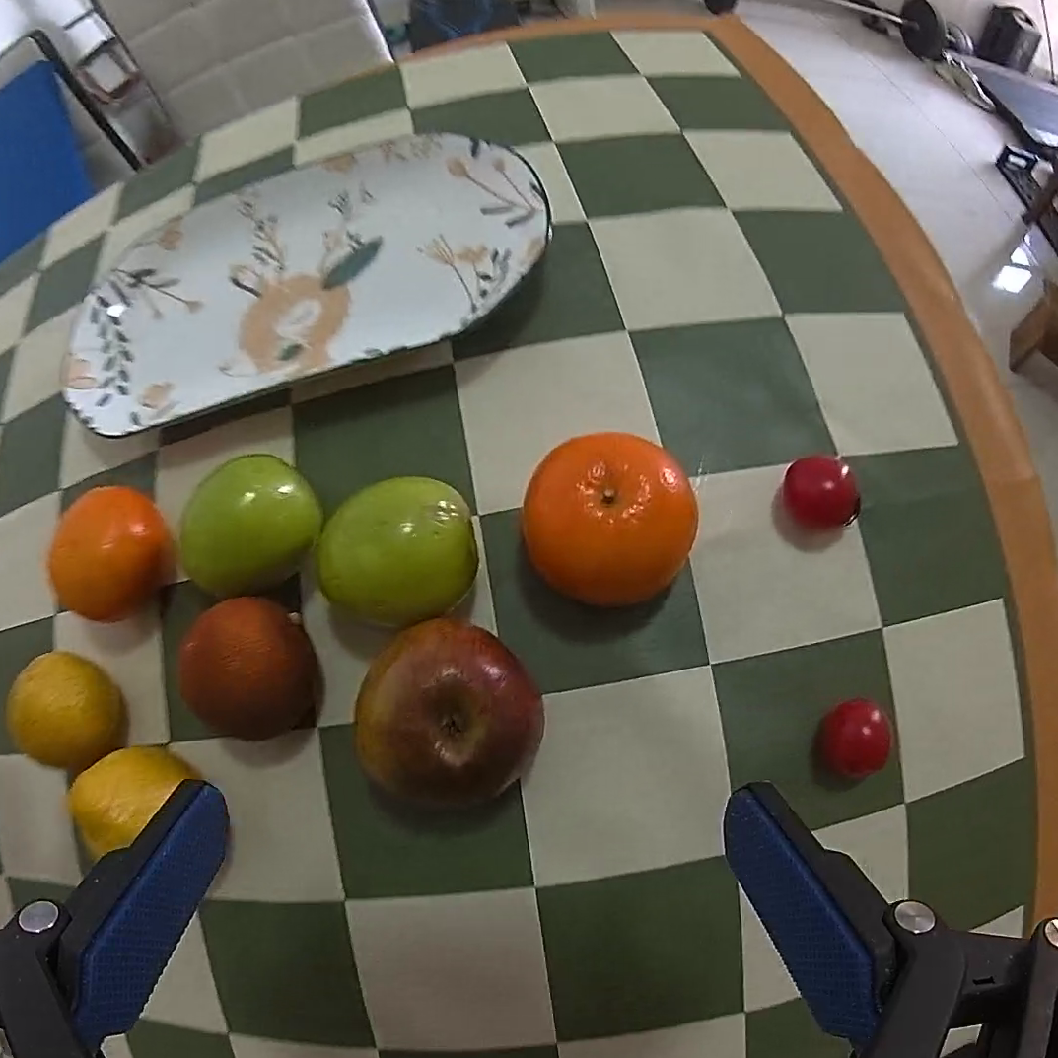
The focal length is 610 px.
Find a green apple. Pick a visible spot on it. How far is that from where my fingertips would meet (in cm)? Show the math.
Where the fingertips would meet: pixel (479, 779), depth ≈ 12.9 cm
Green apple: pixel (398, 550), depth ≈ 20.3 cm
Ahead = object depth − fingertip depth = 20.3 − 12.9 = 7.4 cm
Right of the fingertips ≈ -2.7 cm
Down from the fingertips ≈ -5.7 cm
Total distance = √(ahead² + right² + down²) = √(7.4² + (-2.7)² + (-5.7)²) = 9.7 cm
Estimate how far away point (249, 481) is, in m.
0.216
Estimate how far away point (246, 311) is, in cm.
27.7
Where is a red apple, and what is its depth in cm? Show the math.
Position in the image: (448, 724)
Edges: (359, 693), (542, 734)
Apparent size = √((542 − 359)² + (734 − 693)²) = 188 px
Real size ≈ 6.1 cm
Depth = focal length × real size / apparent size = 610 × 6.1 / 188 = 19.8 cm
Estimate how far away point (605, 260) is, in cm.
25.5
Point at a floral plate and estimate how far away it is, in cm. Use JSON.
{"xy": [355, 256], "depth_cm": 27.0}
